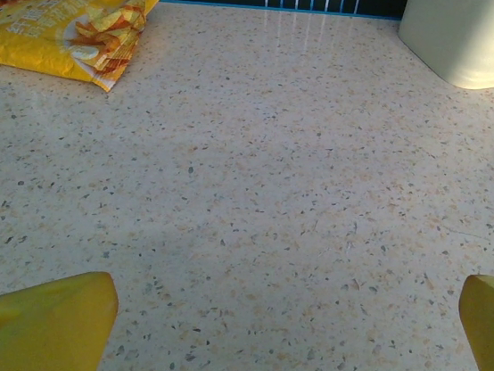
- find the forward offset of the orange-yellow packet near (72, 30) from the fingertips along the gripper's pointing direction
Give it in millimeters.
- 234 mm
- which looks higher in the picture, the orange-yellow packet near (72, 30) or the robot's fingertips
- the orange-yellow packet near (72, 30)
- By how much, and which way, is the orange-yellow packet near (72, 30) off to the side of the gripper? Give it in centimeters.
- 17.9 cm to the left
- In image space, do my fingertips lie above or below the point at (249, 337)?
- above
